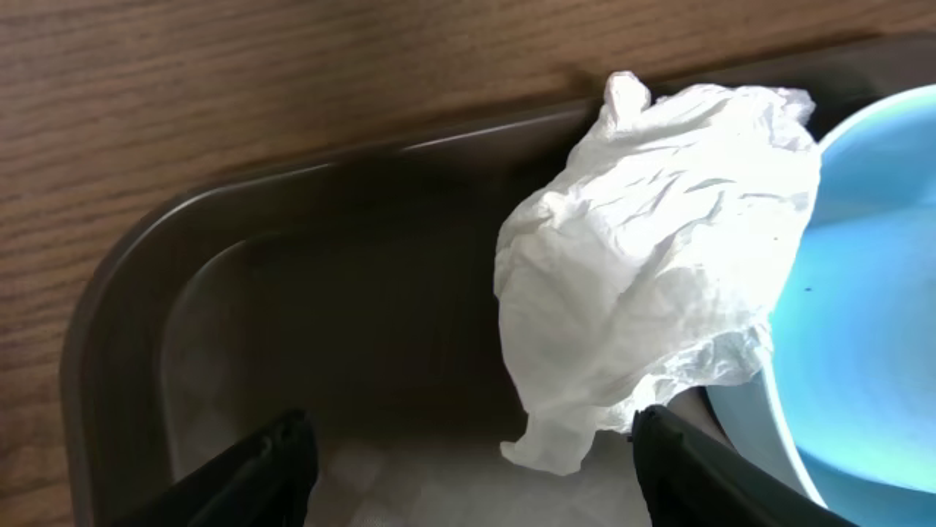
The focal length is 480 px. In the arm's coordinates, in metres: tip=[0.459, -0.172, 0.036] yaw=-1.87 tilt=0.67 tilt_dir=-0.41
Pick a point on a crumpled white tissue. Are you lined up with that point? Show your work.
Crumpled white tissue: at (658, 264)
Spot straight below the gripper: (454, 413)
Gap right in the image: about 0.039 m
Gap up in the image: about 0.034 m
Image right, in the arm's axes = (cos(yaw), sin(yaw)) = (cos(-1.87), sin(-1.87)) = (-0.295, -0.956)
Image up, in the arm's axes = (-sin(yaw), cos(yaw)) = (0.956, -0.295)
Move = gap right * image right + gap up * image up = 0.039 * (-0.295, -0.956) + 0.034 * (0.956, -0.295) = (0.021, -0.047) m
Goal = tip + move = (0.459, -0.172) + (0.021, -0.047) = (0.480, -0.219) m
Length of the move = sqrt(0.021^2 + (-0.047)^2) = 0.051 m
Lined up (within 0.02 m)? 0.051 >= 0.02, so no
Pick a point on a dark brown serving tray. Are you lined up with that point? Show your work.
Dark brown serving tray: at (133, 322)
Spot straight below the gripper: (454, 413)
Gap right in the image: about -0.089 m
Gap up in the image: about 0.023 m
Image right, in the arm's axes = (cos(yaw), sin(yaw)) = (cos(-1.87), sin(-1.87)) = (-0.295, -0.956)
Image up, in the arm's axes = (-sin(yaw), cos(yaw)) = (0.956, -0.295)
Move = gap right * image right + gap up * image up = -0.089 * (-0.295, -0.956) + 0.023 * (0.956, -0.295) = (0.048, 0.078) m
Goal = tip + move = (0.459, -0.172) + (0.048, 0.078) = (0.507, -0.094) m
Length of the move = sqrt(0.048^2 + 0.078^2) = 0.092 m
Lined up (within 0.02 m)? 0.092 >= 0.02, so no
